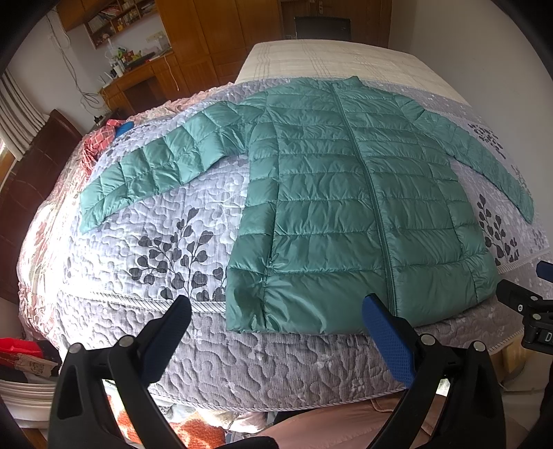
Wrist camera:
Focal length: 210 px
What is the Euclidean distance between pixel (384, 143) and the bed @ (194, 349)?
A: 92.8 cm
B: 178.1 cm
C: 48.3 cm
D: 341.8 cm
C
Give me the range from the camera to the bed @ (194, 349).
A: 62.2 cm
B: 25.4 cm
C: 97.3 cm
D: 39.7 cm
B
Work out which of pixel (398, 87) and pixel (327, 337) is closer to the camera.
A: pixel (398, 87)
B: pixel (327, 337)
B
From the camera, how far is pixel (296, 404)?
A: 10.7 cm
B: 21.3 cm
B
